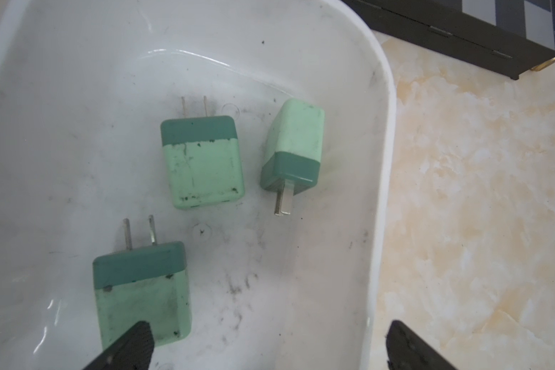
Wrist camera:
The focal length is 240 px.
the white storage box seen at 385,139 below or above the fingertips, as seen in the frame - above
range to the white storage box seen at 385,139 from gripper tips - 4 inches
